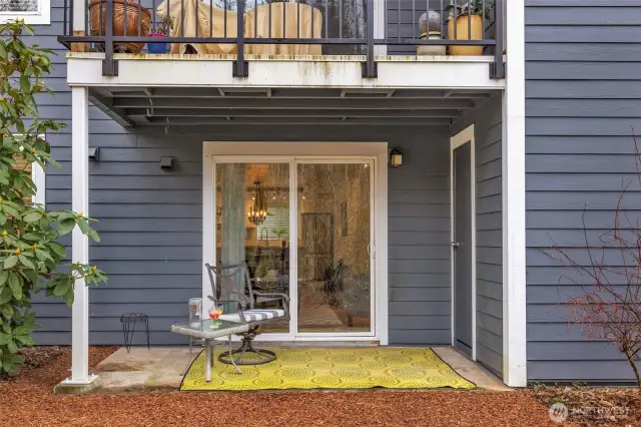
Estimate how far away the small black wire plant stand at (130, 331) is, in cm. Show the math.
Endpoints: (129, 313), (129, 352)
True size ≈ 36.2 cm
Size in the image = 352 - 313 = 39 px
Focal length ≈ 520 px
Distance = focal length · true size / size in the image = 520 · 36.2 / 39 = 482.7 cm
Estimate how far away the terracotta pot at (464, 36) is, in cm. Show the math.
Endpoints: (464, 15), (464, 55)
True size ≈ 31.1 cm
Size in the image = 55 - 15 = 40 px
Distance = focal length · true size / size in the image = 520 · 31.1 / 40 = 404.3 cm
